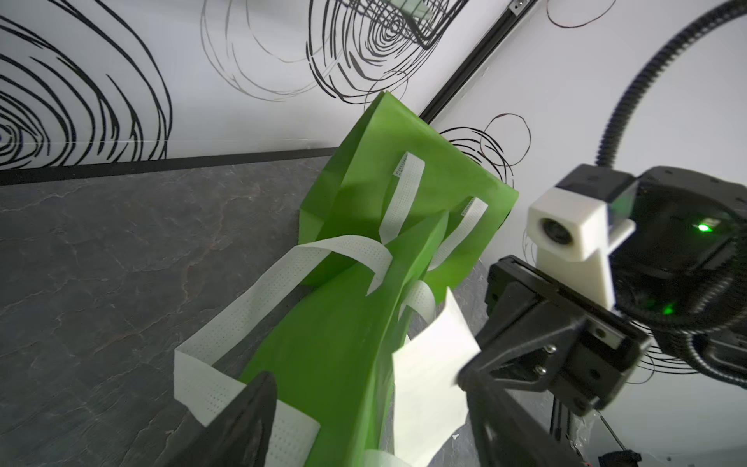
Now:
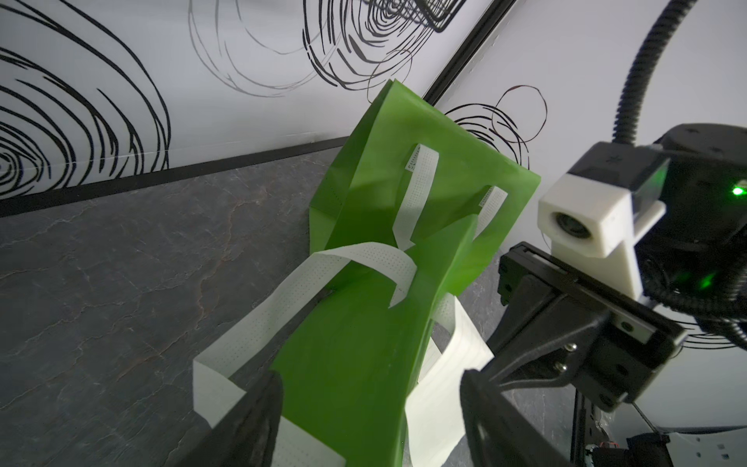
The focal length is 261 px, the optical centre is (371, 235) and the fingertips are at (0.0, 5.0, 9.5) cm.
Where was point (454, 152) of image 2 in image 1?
[439, 163]
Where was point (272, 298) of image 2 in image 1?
[254, 288]
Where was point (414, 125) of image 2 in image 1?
[403, 134]
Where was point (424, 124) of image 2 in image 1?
[412, 134]
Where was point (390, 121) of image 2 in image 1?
[380, 128]
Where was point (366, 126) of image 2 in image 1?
[358, 132]
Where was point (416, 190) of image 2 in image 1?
[402, 194]
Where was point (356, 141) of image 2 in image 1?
[348, 144]
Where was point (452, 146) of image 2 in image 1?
[438, 158]
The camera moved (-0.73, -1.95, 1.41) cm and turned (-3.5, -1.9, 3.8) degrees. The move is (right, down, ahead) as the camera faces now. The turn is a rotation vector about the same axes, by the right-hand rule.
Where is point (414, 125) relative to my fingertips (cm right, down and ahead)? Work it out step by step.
Same point in image 1: (403, 134)
Lens distortion: small
With the camera's turn undone = (403, 134) rotated by (3.5, 1.9, -3.8) degrees = (405, 112)
Disparity in y = 112 - 125 = -13 px
Pixels from centre = 112 - 235 = -123 px
Depth = (focal length * move down - pixels from centre * move ahead) / disparity = (261 * (-1.95) - (-123) * 1.41) / (-13) = (-508.95 - (-173.43)) / (-13) = -335.52 / (-13) = 25.8 cm
Right of the camera ≈ 4.3 cm
Down from the camera ≈ -10.2 cm
From the fingertips = (right, down, depth) - fingertips = (4.3, -10.2, 25.8) - (0.0, 5.0, 9.5) = (4.3, -15.2, 16.3) cm
Would closing now pinch that exact spot? no
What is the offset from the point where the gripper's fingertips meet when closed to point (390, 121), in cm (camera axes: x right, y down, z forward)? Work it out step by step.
Same point in image 1: (380, 128)
Lens distortion: small
With the camera's turn undone = (380, 128) rotated by (3.5, 1.9, -3.8) degrees = (381, 108)
Disparity in y = 108 - 121 = -13 px
Pixels from centre = 108 - 235 = -127 px
Depth = (focal length * move down - pixels from centre * move ahead) / disparity = (261 * (-1.95) - (-127) * 1.41) / (-13) = (-508.95 - (-179.07)) / (-13) = -329.88 / (-13) = 25.4 cm
Right of the camera ≈ 1.8 cm
Down from the camera ≈ -10.4 cm
From the fingertips = (right, down, depth) - fingertips = (1.8, -10.4, 25.4) - (0.0, 5.0, 9.5) = (1.8, -15.4, 15.9) cm
Would closing now pinch that exact spot? no
